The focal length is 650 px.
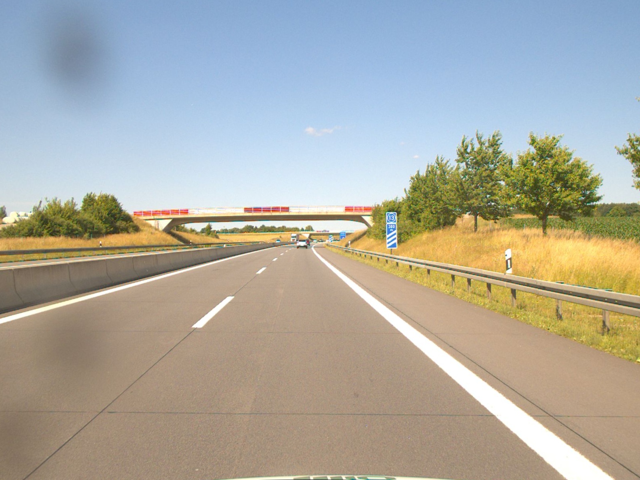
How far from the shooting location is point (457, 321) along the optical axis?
12.2 metres

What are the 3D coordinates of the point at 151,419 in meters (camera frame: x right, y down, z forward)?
(-1.43, 1.45, 5.46)

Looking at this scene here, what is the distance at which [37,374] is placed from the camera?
718cm

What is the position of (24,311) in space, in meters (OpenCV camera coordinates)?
(-6.13, 1.41, 13.31)

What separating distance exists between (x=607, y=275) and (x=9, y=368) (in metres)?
17.6

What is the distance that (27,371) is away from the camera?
738 cm

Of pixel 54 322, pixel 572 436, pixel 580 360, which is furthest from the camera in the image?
pixel 54 322

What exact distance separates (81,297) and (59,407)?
37.0 feet

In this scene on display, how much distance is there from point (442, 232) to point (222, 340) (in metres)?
46.9

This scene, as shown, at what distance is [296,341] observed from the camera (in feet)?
31.7

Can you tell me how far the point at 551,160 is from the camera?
33.9 metres

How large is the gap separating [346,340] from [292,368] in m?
2.21

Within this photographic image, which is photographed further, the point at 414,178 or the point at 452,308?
the point at 414,178

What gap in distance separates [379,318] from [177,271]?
18.3 meters

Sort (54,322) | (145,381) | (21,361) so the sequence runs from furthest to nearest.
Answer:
(54,322), (21,361), (145,381)

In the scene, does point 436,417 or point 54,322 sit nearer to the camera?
point 436,417

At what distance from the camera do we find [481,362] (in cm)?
800

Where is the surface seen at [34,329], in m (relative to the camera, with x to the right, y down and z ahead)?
(-4.70, 1.41, 10.56)

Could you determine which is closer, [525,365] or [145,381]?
[145,381]

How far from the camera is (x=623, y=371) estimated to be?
7.68 metres

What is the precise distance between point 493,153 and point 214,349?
42761mm

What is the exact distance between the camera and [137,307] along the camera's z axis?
46.8ft

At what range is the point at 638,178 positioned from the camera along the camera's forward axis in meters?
22.0
